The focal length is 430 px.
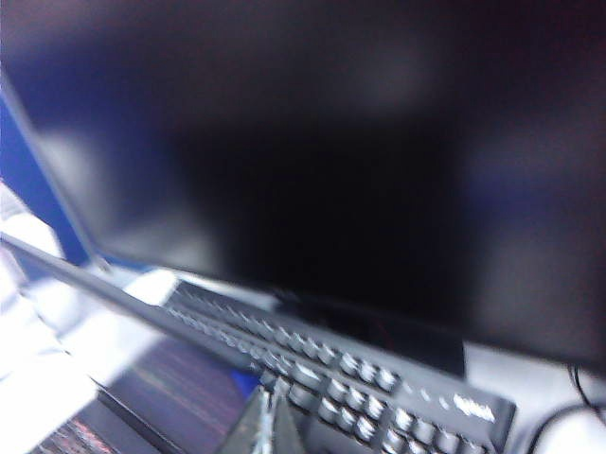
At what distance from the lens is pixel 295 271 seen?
372 mm

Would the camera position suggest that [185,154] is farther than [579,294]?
Yes

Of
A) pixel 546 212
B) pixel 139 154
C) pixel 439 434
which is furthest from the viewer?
pixel 139 154

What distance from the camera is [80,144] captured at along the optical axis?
0.439 metres

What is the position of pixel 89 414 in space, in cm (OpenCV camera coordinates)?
(-23.4, 20.3, 46.2)

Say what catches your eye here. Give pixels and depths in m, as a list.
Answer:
- separate black keyboard (379, 389): 0.384 m

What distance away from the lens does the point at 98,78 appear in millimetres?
367

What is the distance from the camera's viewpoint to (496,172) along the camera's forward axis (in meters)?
0.233

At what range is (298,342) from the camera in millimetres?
447

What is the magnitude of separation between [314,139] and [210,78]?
8.8 centimetres

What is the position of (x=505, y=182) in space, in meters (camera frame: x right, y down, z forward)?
(0.106, -0.024, 0.234)

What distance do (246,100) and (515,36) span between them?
0.169 meters

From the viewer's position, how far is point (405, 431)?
35.3 centimetres

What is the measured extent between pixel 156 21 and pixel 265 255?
19.9 centimetres

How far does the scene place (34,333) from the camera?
65.5 cm

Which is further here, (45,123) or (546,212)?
(45,123)

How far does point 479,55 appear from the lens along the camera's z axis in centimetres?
20.7

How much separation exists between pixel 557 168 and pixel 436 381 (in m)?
0.222
